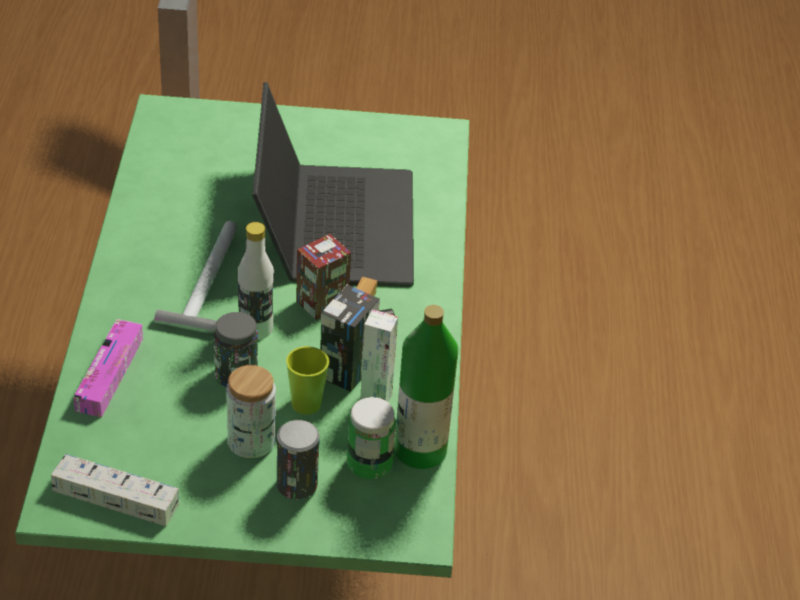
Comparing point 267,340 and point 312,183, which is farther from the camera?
point 312,183

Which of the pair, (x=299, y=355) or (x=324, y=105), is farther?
(x=324, y=105)

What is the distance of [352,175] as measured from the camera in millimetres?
3268

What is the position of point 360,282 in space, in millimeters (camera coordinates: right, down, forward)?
(-71, -31, 3016)

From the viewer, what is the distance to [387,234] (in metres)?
3.144

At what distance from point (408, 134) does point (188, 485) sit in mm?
1014

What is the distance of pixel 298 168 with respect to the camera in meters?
3.259

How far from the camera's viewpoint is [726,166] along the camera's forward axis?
4.699 meters

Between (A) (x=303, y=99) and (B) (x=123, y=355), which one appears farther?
(A) (x=303, y=99)

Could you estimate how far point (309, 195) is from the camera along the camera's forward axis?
10.543ft

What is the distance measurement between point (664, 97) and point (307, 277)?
2263 mm

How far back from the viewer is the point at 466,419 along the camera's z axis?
3.930 metres

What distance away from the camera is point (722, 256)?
14.480 ft

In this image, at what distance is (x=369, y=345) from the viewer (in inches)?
107.87

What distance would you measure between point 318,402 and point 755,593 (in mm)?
1288

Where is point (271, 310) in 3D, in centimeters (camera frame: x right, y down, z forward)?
(-22.3, 1.8, 291.3)

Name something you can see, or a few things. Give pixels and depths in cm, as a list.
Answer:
- box [321,274]: 291.2 cm

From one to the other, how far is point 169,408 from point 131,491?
223 mm
